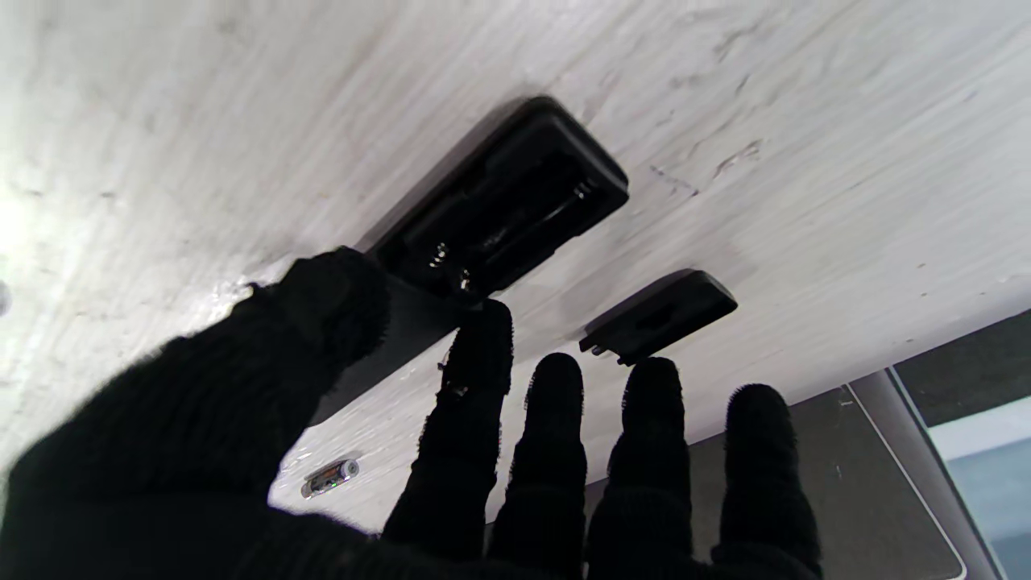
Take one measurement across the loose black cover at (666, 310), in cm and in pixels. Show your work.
True size ≈ 6.0 cm
Opposite edges: (590, 351), (720, 282)
Apparent size = sqrt((720 - 590)^2 + (351 - 282)^2) = 147 px
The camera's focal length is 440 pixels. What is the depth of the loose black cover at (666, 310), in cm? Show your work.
Depth = focal length * true size / apparent size = 440 * 6.0 / 147 = 18.0 cm
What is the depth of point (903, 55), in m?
0.10
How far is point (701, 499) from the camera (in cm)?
45.8
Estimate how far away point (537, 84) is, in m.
0.09
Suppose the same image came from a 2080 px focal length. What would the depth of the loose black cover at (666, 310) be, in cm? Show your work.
Depth = focal length * true size / apparent size = 2080 * 6.0 / 147 = 84.9 cm
